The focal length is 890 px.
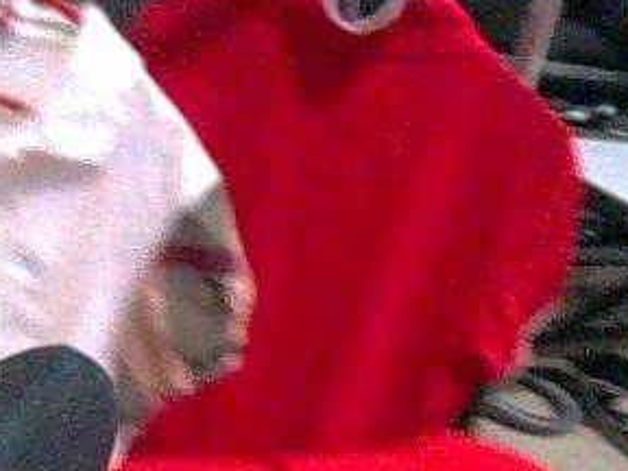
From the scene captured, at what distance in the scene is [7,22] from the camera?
1.727 feet

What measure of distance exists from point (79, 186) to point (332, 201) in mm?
223

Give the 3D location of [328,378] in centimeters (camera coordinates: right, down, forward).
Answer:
(1.2, 11.9, 72.9)

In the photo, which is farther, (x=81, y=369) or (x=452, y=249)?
(x=452, y=249)

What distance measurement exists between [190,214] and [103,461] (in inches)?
16.99

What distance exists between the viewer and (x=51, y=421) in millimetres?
81

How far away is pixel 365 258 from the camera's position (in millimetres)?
695

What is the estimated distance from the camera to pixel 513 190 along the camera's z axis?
0.667 metres

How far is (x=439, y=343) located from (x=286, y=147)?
19.6 centimetres

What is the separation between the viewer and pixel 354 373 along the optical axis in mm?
720

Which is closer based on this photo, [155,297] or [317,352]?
[155,297]

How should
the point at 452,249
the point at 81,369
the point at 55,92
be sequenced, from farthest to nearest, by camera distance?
1. the point at 452,249
2. the point at 55,92
3. the point at 81,369

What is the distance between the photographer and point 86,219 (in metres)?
0.540

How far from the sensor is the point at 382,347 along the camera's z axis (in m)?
0.710

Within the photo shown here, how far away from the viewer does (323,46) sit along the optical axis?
673mm

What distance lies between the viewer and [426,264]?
690 millimetres

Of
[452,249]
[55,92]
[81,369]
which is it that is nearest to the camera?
[81,369]

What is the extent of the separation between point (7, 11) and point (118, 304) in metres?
0.180

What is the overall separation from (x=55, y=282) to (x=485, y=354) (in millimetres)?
338

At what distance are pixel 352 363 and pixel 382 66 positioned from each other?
23.3cm

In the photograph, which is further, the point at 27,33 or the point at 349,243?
the point at 349,243

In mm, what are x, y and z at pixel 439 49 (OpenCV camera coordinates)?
(90, -132, 654)

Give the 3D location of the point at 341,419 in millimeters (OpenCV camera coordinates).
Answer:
(23, 155, 734)
